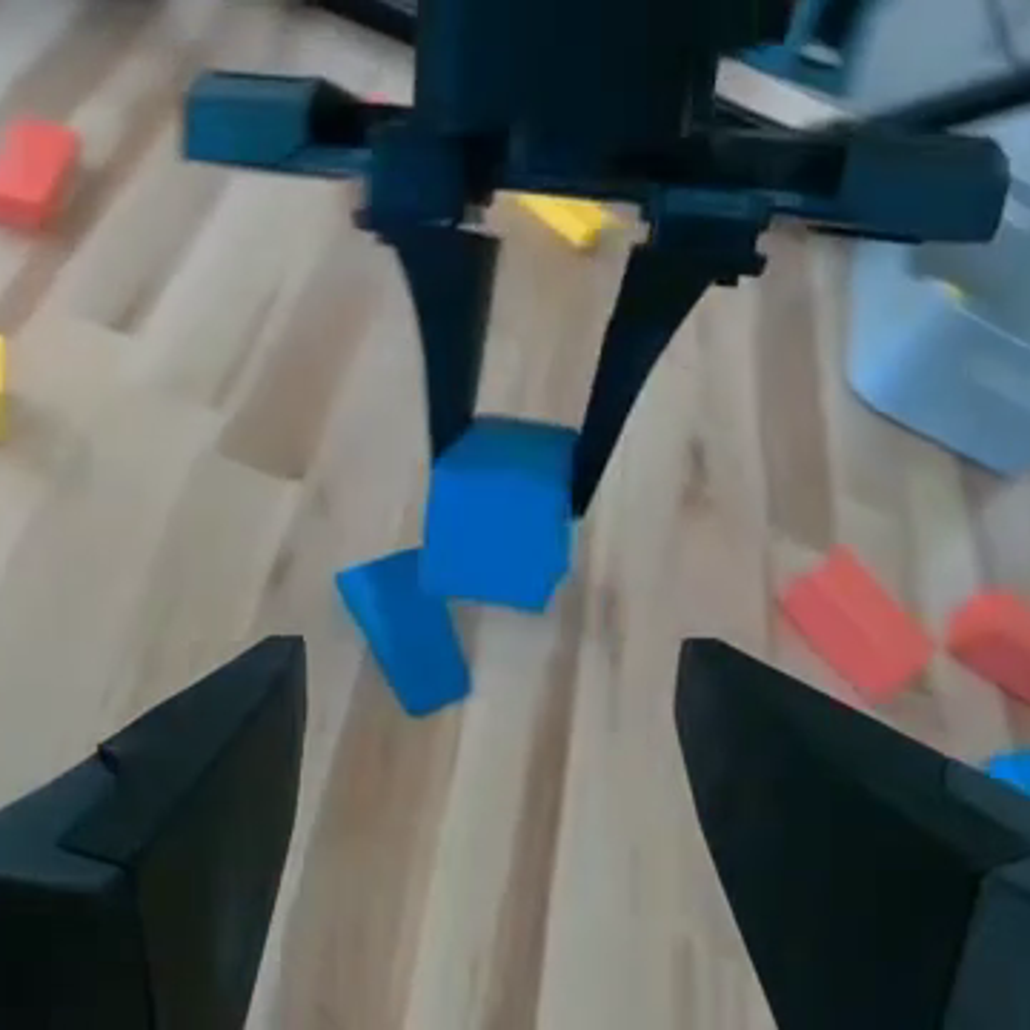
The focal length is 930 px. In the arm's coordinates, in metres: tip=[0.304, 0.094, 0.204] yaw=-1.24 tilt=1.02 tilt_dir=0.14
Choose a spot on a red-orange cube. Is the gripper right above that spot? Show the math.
Red-orange cube: pixel (21, 198)
Where the gripper would land: (251, 1005)
Error right in the picture ~ -0.142 m
Error up in the picture ~ 0.315 m
Picture right, in the arm's axes = (cos(yaw), sin(yaw)) = (cos(-1.24), sin(-1.24)) = (0.325, -0.946)
Picture up, in the arm's axes = (-sin(yaw), cos(yaw)) = (0.946, 0.325)
Move = error right * picture right + error up * picture up = -0.142 * (0.325, -0.946) + 0.315 * (0.946, 0.325) = (0.252, 0.237) m
Goal = tip + move = (0.304, 0.094) + (0.252, 0.237) = (0.556, 0.331) m
Length of the move = sqrt(0.252**2 + 0.237**2) = 0.346 m
Lined up (within 0.02 m)? 0.346 >= 0.02, so no
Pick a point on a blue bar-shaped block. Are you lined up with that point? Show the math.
Blue bar-shaped block: pixel (1025, 759)
Where the gripper would land: (251, 1005)
Error right in the picture ~ 0.331 m
Error up in the picture ~ 0.110 m
Picture right, in the arm's axes = (cos(yaw), sin(yaw)) = (cos(-1.24), sin(-1.24)) = (0.325, -0.946)
Picture up, in the arm's axes = (-sin(yaw), cos(yaw)) = (0.946, 0.325)
Move = error right * picture right + error up * picture up = 0.331 * (0.325, -0.946) + 0.110 * (0.946, 0.325) = (0.212, -0.277) m
Goal = tip + move = (0.304, 0.094) + (0.212, -0.277) = (0.516, -0.183) m
Length of the move = sqrt(0.212**2 + (-0.277)**2) = 0.349 m
Lined up (within 0.02 m)? 0.349 >= 0.02, so no
